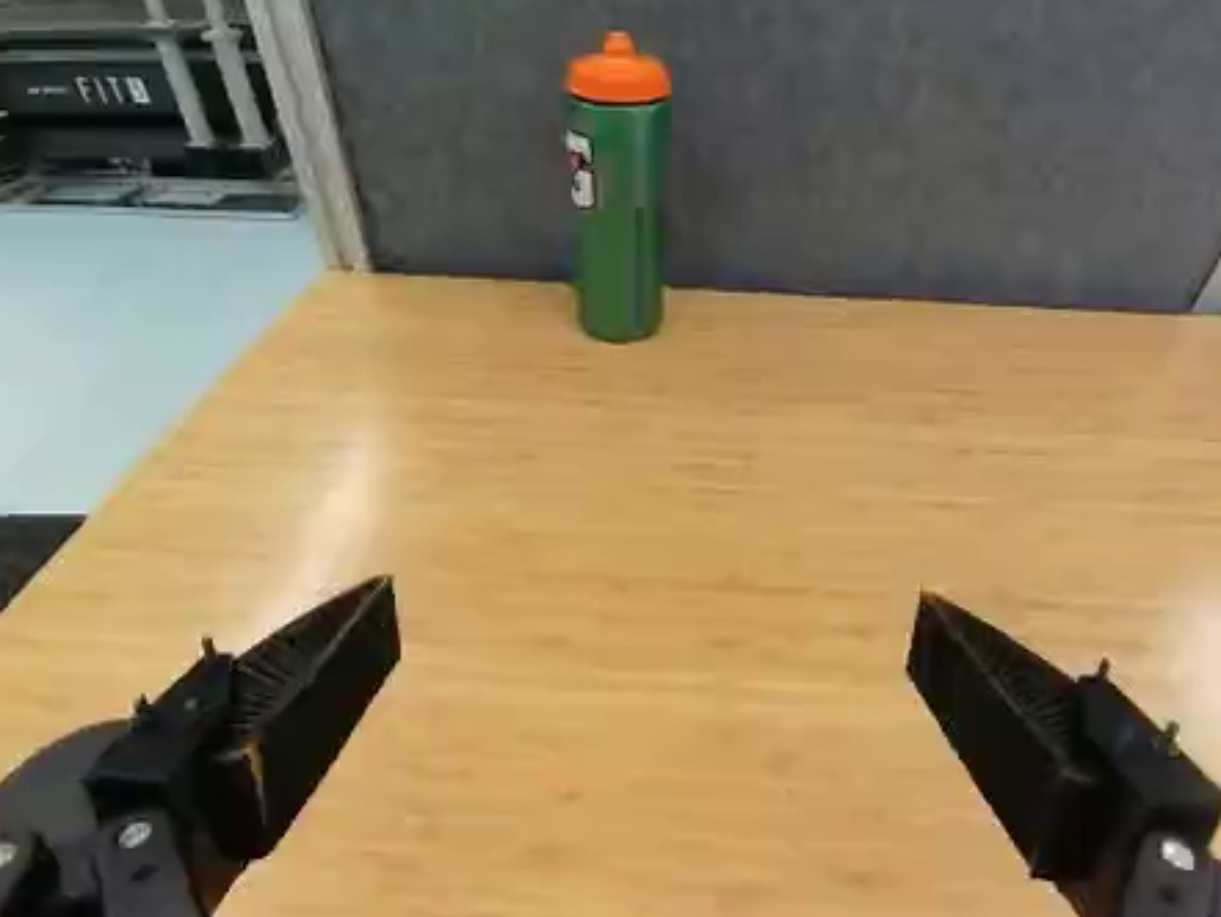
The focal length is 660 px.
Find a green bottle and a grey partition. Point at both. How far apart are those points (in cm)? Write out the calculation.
Green bottle: pixel (617, 222), depth ≈ 49.4 cm
Grey partition: pixel (904, 42), depth ≈ 52.3 cm
Difference across the image ≈ 27.5 cm
Depth difference = 52.3 - 49.4 = 2.9 cm
Straight-line distance = √(difference across the image² + depth difference²) = √(27.5² + 2.9²) = 27.7 cm
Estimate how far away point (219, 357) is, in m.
1.769
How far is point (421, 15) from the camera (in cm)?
52.6
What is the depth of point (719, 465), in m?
0.448
